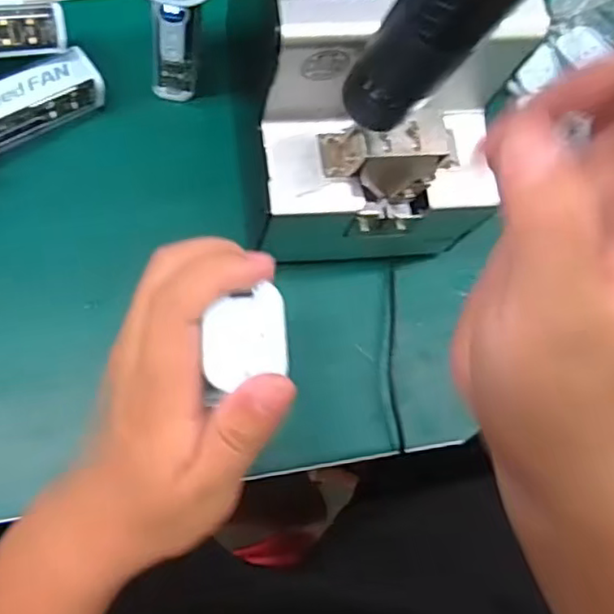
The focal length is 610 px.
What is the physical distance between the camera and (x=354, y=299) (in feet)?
1.233

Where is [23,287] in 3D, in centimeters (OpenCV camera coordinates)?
(-20.2, -1.3, 40.4)

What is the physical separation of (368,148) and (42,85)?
8.29 inches

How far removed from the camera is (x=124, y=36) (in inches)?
14.99

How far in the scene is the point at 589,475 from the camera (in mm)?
218

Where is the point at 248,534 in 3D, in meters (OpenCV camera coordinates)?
(-0.069, 0.247, 0.681)

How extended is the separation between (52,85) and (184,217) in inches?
5.21

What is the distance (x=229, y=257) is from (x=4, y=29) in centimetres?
24.5

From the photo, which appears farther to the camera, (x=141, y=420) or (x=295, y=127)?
(x=295, y=127)

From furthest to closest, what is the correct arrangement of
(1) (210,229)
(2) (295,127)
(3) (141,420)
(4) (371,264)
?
(1) (210,229) → (4) (371,264) → (2) (295,127) → (3) (141,420)

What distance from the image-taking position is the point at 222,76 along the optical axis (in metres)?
0.408

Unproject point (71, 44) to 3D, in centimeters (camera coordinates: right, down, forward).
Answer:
(-15.3, -17.1, 36.7)

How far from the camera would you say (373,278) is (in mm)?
374

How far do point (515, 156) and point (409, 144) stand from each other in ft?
0.462

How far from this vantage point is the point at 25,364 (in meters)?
0.402

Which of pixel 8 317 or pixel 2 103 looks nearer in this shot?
pixel 2 103

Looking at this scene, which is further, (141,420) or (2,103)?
(2,103)

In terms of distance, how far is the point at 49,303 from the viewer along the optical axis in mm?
415

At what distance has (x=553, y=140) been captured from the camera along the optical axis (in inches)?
6.93

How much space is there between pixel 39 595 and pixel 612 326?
22.2 centimetres

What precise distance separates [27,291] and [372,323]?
0.237 metres

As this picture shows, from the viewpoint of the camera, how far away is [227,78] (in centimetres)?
40.9

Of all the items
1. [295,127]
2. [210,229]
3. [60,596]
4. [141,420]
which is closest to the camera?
[141,420]
